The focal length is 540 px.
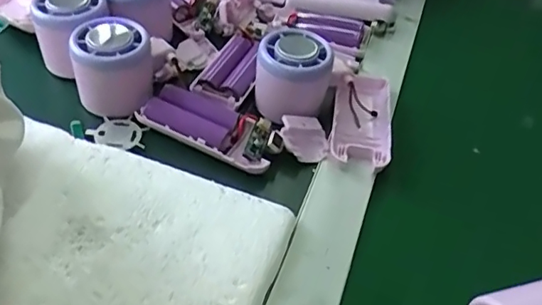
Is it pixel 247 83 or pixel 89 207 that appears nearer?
pixel 89 207

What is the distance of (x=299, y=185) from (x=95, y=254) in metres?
0.146

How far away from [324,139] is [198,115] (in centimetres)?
9.3

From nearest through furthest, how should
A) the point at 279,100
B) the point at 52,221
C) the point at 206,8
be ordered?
the point at 52,221, the point at 279,100, the point at 206,8

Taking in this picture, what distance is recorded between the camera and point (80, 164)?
355 mm

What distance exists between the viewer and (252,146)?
37.1cm

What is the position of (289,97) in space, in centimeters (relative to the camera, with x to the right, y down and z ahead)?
(1.3, -3.9, 38.7)

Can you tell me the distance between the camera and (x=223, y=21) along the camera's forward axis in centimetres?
46.4

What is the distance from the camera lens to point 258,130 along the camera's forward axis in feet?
1.251

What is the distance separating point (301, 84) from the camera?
0.374 m

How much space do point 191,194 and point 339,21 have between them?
0.217m

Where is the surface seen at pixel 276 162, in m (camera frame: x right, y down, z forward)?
(0.004, 0.007, 0.382)

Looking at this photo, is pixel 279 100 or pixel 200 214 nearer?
pixel 200 214

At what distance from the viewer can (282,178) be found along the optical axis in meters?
0.385

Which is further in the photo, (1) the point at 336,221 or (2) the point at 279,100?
(2) the point at 279,100

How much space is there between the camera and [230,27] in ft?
1.504

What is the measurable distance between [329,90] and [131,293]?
21.7 cm

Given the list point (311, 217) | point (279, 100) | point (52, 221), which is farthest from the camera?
point (279, 100)

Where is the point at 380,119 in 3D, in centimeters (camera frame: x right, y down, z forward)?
(8.4, -2.5, 41.6)

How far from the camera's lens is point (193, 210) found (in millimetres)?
338

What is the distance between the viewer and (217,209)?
34.0 cm

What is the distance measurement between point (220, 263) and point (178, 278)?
25 millimetres

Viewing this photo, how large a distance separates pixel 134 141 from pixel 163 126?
0.90 inches
